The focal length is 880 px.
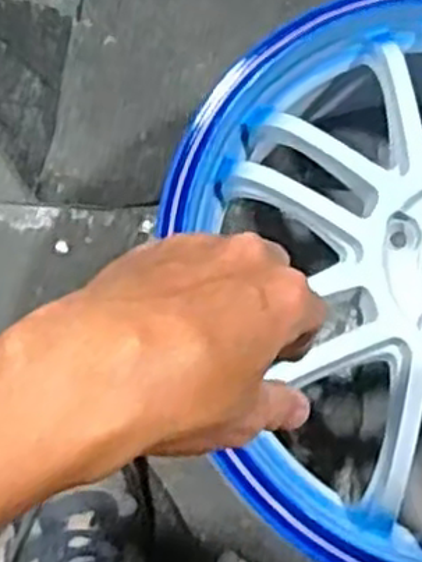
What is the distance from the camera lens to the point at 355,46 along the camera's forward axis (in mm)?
658

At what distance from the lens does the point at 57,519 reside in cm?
71.5

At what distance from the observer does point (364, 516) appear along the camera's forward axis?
0.588 meters

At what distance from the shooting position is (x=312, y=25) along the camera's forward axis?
0.626 meters

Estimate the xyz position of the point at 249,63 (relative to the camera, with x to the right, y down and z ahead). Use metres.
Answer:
(0.028, -0.156, 0.621)

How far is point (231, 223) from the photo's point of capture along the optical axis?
0.824m

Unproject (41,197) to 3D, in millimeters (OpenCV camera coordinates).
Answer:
(-158, -80, 832)

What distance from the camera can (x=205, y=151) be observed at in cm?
62.5

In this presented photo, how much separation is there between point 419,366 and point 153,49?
0.436 metres

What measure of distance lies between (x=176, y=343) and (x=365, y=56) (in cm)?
43.7

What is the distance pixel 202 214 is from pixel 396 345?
163 millimetres

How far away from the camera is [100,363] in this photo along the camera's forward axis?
282 millimetres

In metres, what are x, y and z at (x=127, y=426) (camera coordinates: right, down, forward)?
(-0.025, 0.042, 0.281)

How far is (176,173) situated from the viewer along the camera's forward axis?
622mm

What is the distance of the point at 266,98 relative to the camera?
25.35 inches
